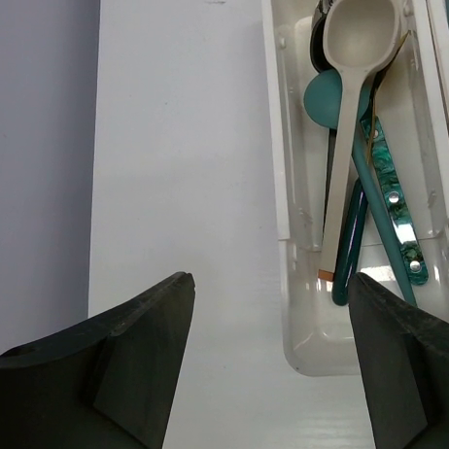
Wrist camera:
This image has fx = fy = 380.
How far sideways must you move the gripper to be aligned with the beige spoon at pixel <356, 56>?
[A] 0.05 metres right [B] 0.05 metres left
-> [A] 0.05 metres right
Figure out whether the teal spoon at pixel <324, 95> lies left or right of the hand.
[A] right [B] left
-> [A] right
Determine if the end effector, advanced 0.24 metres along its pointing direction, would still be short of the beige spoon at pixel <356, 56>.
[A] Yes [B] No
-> [B] No
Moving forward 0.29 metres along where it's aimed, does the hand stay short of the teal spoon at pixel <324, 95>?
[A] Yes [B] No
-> [B] No
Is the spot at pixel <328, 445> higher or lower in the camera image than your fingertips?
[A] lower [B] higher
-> [A] lower
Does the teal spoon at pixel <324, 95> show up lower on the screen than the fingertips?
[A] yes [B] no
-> [B] no
